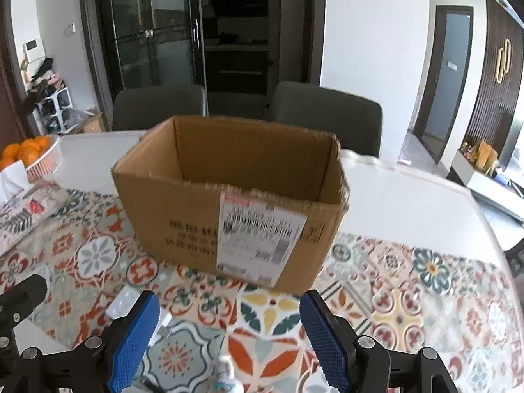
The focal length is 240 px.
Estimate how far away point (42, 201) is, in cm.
38.5
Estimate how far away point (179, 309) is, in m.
0.29
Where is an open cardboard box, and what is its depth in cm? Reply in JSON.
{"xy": [234, 212], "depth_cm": 21.3}
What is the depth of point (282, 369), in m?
0.23
